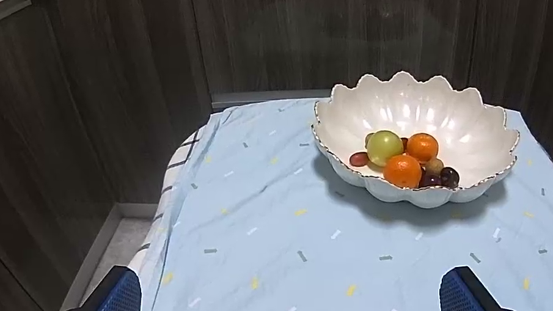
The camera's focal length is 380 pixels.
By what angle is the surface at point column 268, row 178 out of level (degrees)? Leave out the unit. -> 0
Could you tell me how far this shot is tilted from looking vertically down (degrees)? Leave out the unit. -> 55
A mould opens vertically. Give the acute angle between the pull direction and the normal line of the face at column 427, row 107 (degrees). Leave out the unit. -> 46
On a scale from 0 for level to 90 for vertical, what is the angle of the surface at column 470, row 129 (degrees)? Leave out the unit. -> 49
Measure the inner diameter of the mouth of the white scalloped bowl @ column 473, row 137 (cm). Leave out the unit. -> 26.9
